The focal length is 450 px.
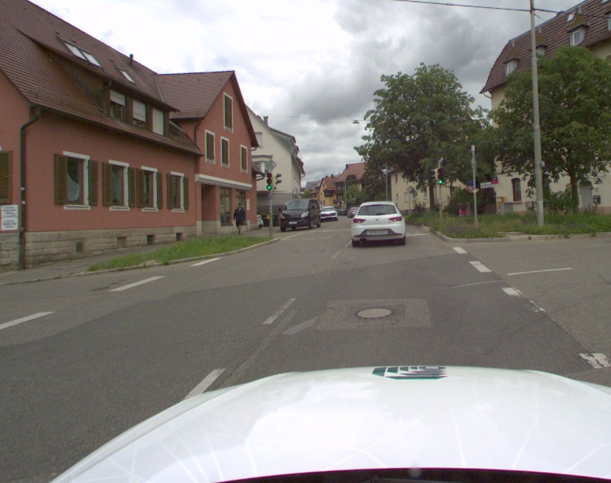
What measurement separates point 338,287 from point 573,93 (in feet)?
50.6

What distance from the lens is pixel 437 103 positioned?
26673 mm

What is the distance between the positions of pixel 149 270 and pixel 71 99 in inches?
307

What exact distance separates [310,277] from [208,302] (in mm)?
2199

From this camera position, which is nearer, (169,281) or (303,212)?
(169,281)

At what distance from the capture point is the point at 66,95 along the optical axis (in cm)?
1640

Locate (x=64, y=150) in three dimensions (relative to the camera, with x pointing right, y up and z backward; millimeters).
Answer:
(-7299, 2932, -15853)

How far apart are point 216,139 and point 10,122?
1199 centimetres

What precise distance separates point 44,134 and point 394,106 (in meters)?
20.6

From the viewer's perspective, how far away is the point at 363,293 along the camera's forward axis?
7247 millimetres

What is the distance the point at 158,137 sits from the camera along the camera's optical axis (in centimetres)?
2070

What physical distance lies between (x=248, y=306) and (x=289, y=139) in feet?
133

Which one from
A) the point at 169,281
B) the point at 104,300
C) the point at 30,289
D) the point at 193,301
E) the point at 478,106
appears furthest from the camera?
the point at 478,106

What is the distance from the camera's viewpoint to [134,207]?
19.3 metres

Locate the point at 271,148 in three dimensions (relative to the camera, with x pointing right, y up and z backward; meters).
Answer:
(-2.82, 8.68, -42.75)

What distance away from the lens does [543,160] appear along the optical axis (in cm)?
1722

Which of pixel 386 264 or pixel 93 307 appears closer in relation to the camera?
pixel 93 307

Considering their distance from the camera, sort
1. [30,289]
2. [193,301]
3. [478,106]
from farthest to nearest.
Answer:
[478,106] > [30,289] > [193,301]

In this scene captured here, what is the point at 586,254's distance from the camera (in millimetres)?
9463

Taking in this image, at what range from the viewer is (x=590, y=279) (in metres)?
6.84

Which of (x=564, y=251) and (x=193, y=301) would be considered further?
(x=564, y=251)

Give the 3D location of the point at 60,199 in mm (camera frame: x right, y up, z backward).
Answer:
(-7255, 1393, -15695)

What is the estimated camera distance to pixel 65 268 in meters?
14.7
